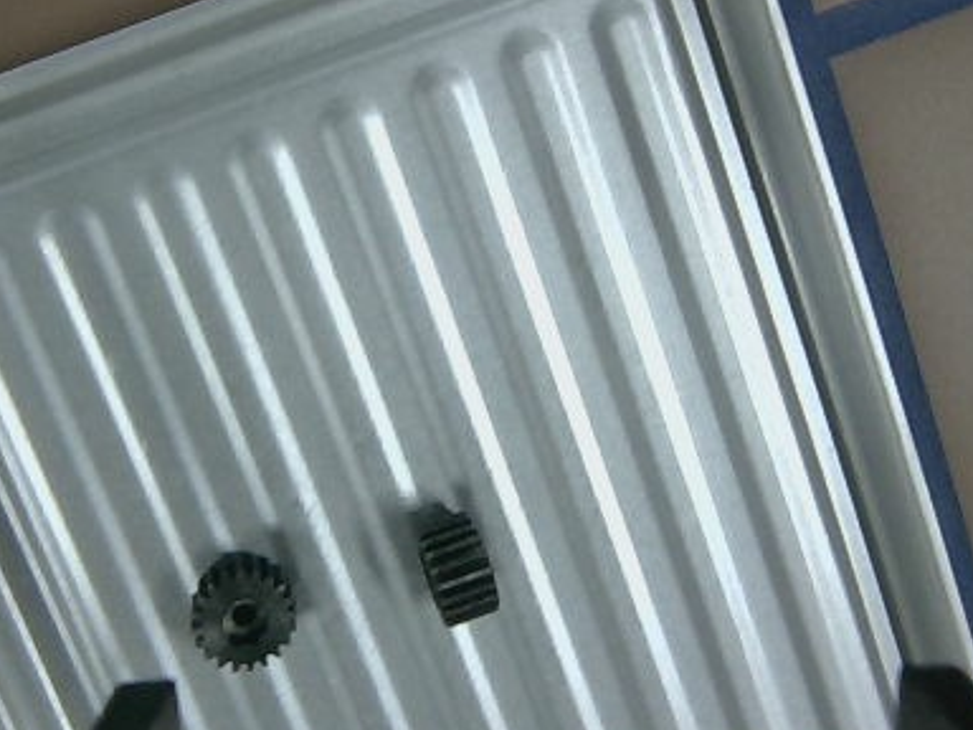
If the small dark bearing gear at pixel (244, 604)'s image x-coordinate (increasing rightward) were mistakenly reported using the small black bearing gear at pixel (457, 566)'s, would the value be too small or too large?
=> Too large.
Seen from the camera, does reaching the small black bearing gear at pixel (457, 566) from its right put the hand between the small dark bearing gear at pixel (244, 604) and the small black bearing gear at pixel (457, 566)?
=> No.
